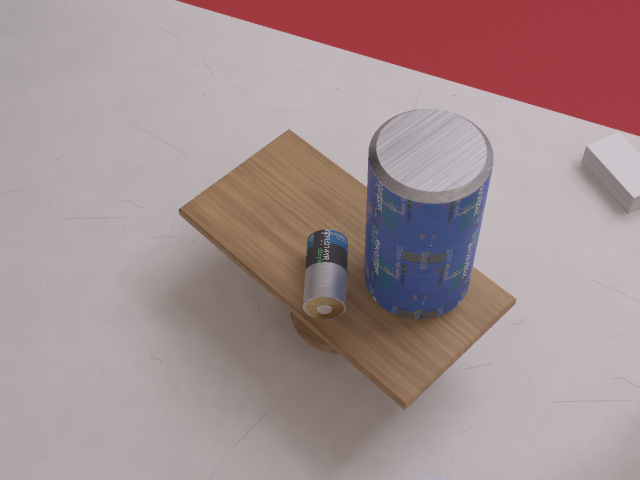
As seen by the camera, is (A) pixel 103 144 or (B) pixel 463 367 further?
(A) pixel 103 144

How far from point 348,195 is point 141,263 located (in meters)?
0.168

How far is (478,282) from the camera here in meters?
0.590

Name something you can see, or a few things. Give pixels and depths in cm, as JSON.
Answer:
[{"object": "battery", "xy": [326, 274], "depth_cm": 56.4}]

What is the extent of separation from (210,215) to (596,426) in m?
0.287

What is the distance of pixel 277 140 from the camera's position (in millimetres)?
663

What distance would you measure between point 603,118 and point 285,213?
1407 mm

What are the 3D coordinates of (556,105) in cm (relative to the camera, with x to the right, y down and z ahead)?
(47.9, -27.3, 190.6)

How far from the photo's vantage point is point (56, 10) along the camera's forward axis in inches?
33.85

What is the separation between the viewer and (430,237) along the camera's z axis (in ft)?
1.645

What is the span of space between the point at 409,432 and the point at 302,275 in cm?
12.4

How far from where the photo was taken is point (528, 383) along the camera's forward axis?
628 millimetres

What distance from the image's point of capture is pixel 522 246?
69.4cm

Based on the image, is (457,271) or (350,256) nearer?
(457,271)

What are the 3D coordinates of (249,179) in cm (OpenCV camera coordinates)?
(-4.8, -4.1, 64.3)

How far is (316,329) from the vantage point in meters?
0.573

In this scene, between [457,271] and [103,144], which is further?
[103,144]

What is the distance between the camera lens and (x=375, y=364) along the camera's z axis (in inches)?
21.91
